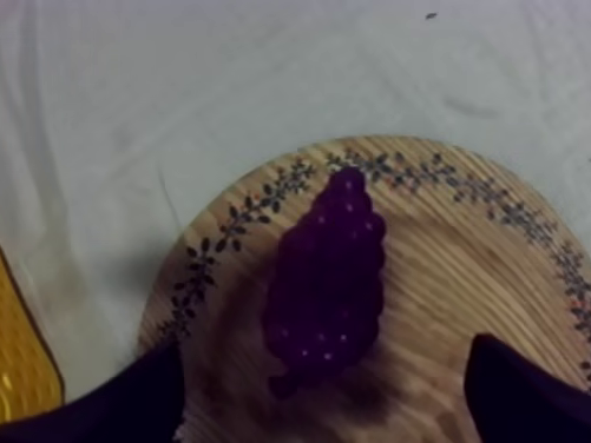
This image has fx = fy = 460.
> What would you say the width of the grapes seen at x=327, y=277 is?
73 millimeters
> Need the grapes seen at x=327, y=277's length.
150 millimeters
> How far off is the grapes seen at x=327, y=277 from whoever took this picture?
290 millimeters
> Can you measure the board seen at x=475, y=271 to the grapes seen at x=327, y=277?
96 millimeters
